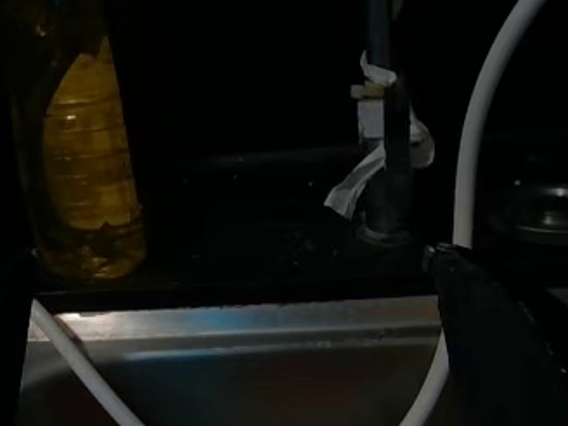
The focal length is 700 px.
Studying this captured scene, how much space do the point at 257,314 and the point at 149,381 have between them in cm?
7.9

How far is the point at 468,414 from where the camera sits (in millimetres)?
100

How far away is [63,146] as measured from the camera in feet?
1.45

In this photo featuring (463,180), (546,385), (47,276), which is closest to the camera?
(546,385)

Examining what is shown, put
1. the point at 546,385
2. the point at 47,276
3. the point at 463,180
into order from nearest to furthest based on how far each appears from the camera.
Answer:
the point at 546,385 → the point at 463,180 → the point at 47,276

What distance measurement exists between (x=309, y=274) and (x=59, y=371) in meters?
0.17

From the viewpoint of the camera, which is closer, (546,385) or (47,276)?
(546,385)

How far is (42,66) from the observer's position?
1.371 ft

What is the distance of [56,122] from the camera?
43.6cm

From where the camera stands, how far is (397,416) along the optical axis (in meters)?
0.44

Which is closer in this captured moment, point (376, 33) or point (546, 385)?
point (546, 385)

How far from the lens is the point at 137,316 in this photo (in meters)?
0.44

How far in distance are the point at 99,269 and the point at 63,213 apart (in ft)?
0.15

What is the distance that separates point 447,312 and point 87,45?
0.36m

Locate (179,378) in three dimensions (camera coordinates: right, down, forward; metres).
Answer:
(-0.066, 0.101, 0.434)

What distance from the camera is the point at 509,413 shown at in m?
0.09

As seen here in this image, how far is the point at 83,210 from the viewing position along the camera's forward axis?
458 mm

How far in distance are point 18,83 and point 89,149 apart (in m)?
0.06

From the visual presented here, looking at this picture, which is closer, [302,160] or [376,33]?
[376,33]

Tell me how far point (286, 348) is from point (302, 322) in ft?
0.06

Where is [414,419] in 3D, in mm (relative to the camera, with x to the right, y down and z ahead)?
(72, 116, 419)

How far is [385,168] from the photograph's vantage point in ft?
1.35

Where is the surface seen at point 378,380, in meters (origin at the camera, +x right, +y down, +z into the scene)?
(0.054, 0.098, 0.434)
